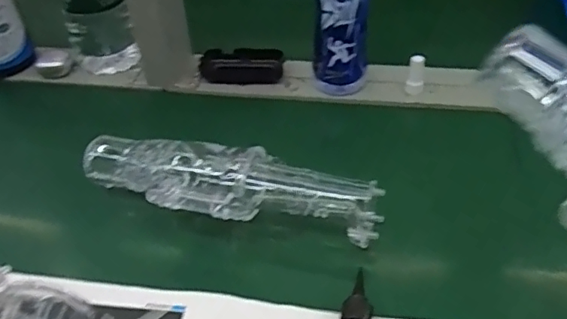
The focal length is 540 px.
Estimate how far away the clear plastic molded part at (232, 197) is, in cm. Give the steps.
Edges: (83, 155), (384, 218)
Actual size ~ 29.9 cm
Size in the image = sqrt((384 - 83)**2 + (218 - 155)**2) = 308 px
Depth = focal length * actual size / size in the image = 540 * 29.9 / 308 = 52.4 cm
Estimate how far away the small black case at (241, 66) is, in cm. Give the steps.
Edges: (198, 66), (282, 66)
Actual size ~ 11.2 cm
Size in the image = 282 - 198 = 84 px
Depth = focal length * actual size / size in the image = 540 * 11.2 / 84 = 72.0 cm
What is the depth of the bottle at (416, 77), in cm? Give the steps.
Edges: (420, 54), (412, 95)
Actual size ~ 5.1 cm
Size in the image = sqrt((420 - 412)**2 + (95 - 54)**2) = 42 px
Depth = focal length * actual size / size in the image = 540 * 5.1 / 42 = 65.6 cm
